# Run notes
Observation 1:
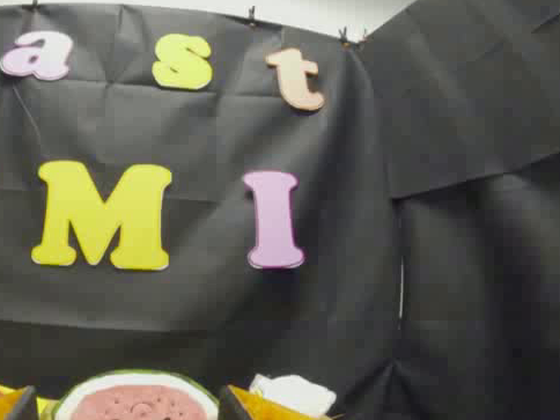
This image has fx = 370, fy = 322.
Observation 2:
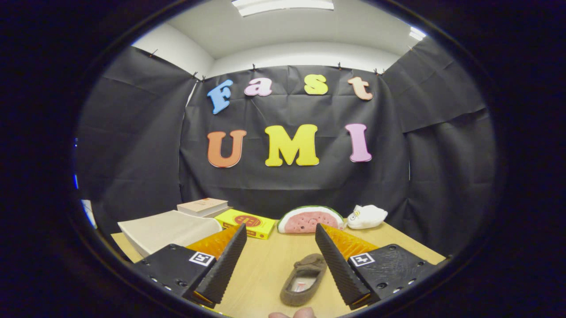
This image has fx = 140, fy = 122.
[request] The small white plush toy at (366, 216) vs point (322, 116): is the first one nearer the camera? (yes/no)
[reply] Yes.
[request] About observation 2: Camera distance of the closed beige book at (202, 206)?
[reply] I'd say 60 cm.
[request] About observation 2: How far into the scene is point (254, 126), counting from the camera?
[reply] 99 cm.
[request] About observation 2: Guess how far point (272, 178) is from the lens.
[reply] Its depth is about 93 cm.
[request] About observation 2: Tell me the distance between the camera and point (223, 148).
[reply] I'd estimate 99 cm.
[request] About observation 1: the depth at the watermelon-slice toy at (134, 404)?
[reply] Its depth is about 52 cm.
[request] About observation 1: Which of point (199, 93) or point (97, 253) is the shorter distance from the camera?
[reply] Point (97, 253) is closer.
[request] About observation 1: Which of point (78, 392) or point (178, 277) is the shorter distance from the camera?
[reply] Point (78, 392) is closer.
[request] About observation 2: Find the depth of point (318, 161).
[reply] 93 cm.
